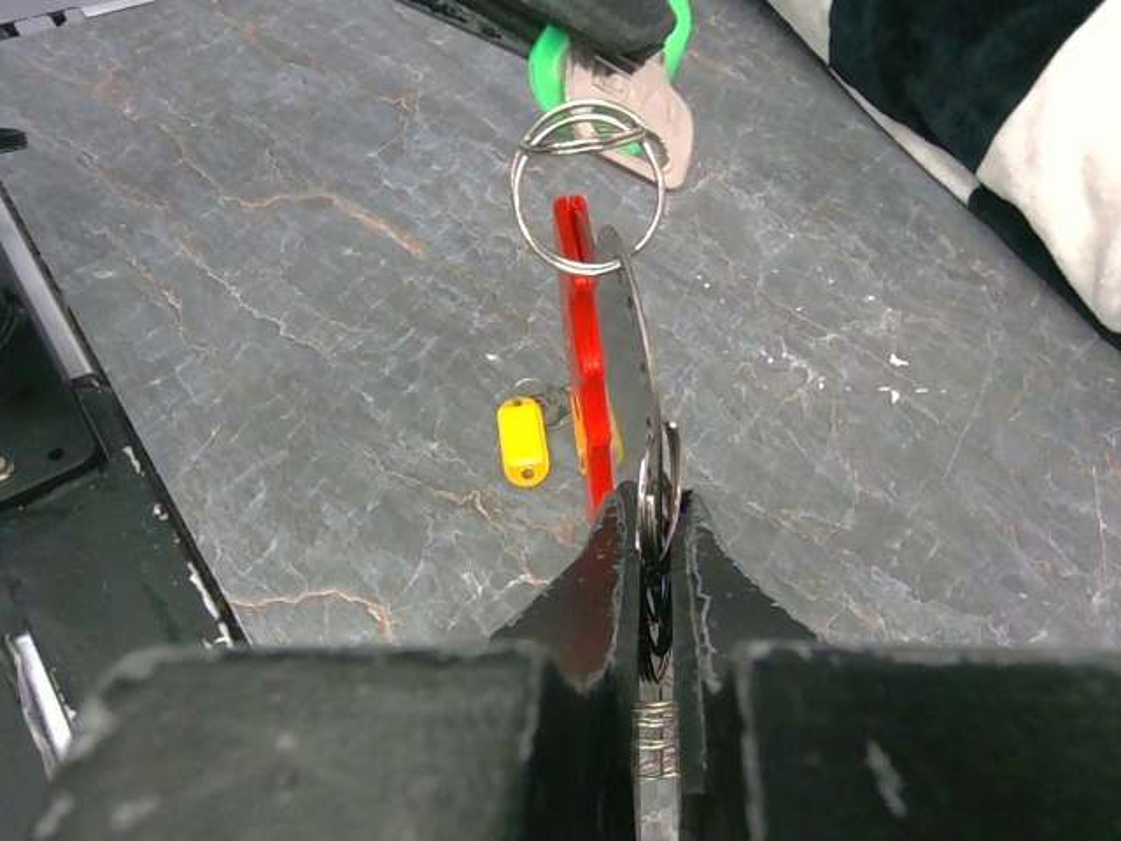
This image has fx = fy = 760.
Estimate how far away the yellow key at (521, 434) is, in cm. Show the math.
Physical span: about 4.6 cm
Opposite edges: (516, 397), (529, 486)
Span in pixels = sqrt((529 - 516)^2 + (486 - 397)^2) = 90 px
Distance = focal length * physical span / span in pixels = 760 * 4.6 / 90 = 38.8 cm
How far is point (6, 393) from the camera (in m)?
0.34
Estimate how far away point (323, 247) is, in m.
0.42
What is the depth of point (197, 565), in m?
0.33
